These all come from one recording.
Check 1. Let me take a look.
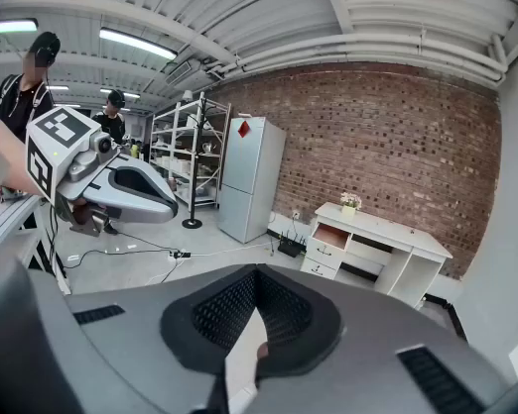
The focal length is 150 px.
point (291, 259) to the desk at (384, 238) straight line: 107 cm
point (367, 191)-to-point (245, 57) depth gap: 43 cm
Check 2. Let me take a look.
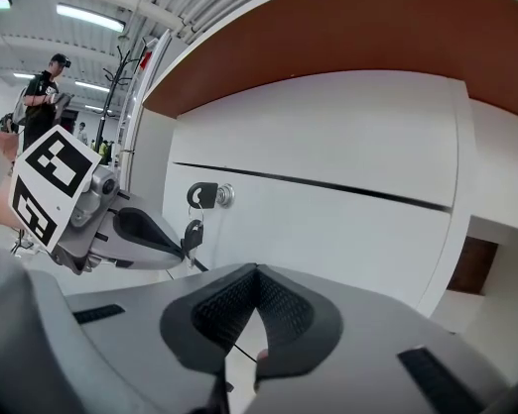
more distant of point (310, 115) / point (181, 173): point (181, 173)
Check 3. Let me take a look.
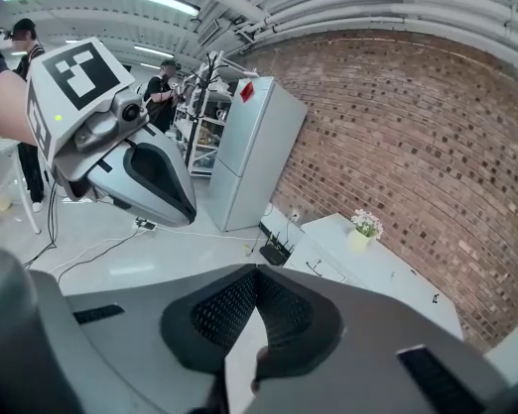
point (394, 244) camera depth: 90 cm
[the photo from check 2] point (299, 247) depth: 11 cm
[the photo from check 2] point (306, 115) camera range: 10 cm
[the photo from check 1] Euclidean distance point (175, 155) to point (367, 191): 386 cm
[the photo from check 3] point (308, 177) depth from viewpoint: 145 cm
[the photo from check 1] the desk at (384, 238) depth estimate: 99 cm
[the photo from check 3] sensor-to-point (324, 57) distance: 109 cm
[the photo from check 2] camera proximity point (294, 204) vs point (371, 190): point (371, 190)
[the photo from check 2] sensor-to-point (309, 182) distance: 10 cm
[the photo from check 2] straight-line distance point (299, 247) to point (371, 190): 6 cm
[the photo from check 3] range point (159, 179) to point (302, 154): 153 cm
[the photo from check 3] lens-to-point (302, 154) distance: 147 cm
